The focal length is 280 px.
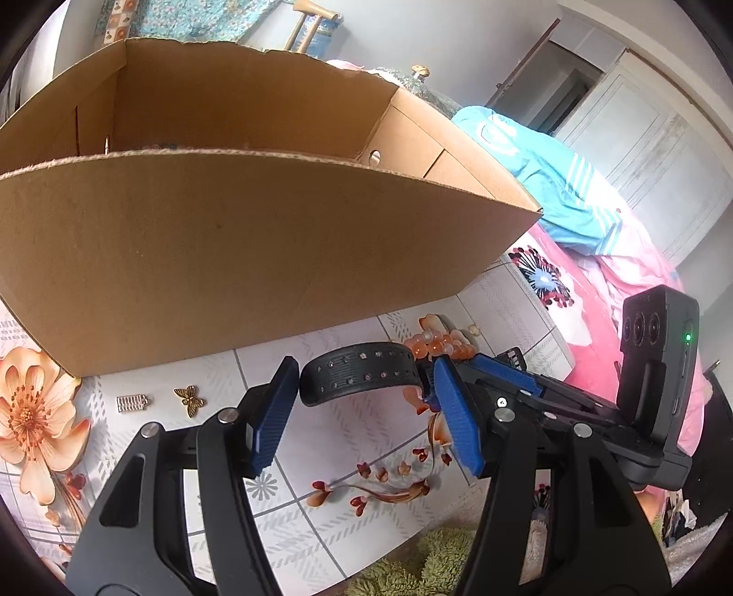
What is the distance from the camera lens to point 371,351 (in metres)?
0.11

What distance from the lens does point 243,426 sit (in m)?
0.07

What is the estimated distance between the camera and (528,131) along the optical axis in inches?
27.07

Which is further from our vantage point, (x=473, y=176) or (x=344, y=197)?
(x=473, y=176)

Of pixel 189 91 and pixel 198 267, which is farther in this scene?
pixel 189 91

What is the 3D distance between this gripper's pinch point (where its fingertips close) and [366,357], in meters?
0.02

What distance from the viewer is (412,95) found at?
0.25m

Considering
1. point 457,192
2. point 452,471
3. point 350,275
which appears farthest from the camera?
point 452,471

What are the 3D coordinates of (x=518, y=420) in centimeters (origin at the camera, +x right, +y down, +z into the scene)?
(4.5, 3.9, 7.0)

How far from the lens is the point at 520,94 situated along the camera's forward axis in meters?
2.27

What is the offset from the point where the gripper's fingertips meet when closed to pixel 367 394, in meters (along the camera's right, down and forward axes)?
(-0.001, 0.025, 0.026)

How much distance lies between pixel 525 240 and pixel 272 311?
1.302 ft

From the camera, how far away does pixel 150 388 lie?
9.9cm

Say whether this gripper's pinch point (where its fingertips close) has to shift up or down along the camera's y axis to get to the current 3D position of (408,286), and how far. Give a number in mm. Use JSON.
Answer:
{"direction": "up", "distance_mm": 38}

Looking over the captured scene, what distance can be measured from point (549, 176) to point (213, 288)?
0.75 m

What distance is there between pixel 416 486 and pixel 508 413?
0.311ft

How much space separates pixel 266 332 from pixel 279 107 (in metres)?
0.22

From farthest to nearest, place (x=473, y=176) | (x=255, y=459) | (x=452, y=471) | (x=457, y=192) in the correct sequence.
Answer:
(x=473, y=176)
(x=452, y=471)
(x=457, y=192)
(x=255, y=459)

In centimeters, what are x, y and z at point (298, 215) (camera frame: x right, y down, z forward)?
(-1.9, -2.1, 7.2)

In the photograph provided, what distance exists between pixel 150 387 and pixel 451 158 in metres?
0.28

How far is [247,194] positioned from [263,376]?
104 millimetres

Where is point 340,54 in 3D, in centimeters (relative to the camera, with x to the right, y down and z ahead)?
(-21.1, -174.7, 152.1)

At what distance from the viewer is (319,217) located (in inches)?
3.05

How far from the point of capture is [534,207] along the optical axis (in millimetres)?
183

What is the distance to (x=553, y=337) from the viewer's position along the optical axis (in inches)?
10.54

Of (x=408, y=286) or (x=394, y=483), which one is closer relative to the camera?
(x=394, y=483)

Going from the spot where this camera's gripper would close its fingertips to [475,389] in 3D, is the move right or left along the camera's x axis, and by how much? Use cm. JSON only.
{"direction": "right", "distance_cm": 3.8}
